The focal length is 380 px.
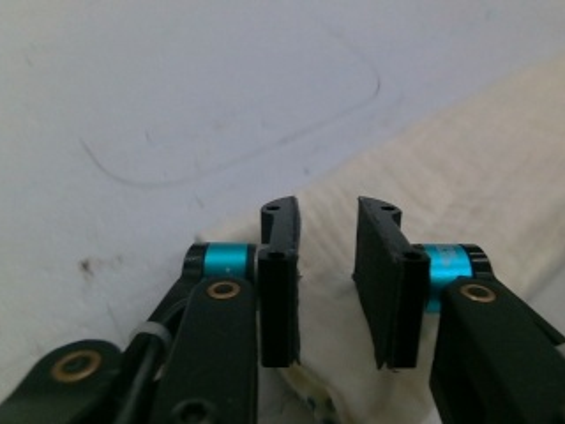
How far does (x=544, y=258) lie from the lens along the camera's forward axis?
0.141 meters

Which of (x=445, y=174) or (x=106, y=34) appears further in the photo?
(x=106, y=34)

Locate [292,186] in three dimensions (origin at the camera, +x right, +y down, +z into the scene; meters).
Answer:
(0.004, -0.010, 0.150)

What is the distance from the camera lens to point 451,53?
0.221 m

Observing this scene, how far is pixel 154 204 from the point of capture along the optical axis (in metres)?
0.138

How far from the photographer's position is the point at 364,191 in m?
0.148

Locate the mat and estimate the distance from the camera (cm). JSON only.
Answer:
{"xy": [477, 175], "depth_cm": 16.3}

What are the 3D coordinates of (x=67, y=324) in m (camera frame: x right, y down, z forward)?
(-0.062, 0.032, 0.111)

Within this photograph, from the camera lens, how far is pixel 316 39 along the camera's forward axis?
0.213 meters

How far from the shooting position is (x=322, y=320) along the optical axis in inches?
3.94

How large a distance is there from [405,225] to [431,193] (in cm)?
2.7

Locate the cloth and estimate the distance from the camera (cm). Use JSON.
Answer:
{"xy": [488, 151], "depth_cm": 17.4}

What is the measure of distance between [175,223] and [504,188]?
13.4 centimetres

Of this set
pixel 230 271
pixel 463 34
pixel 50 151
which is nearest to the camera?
pixel 230 271

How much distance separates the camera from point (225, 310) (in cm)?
6.5

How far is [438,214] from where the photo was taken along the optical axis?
0.143m

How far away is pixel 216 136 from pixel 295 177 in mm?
38

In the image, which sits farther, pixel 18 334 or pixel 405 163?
pixel 405 163

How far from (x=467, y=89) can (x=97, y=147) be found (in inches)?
7.20
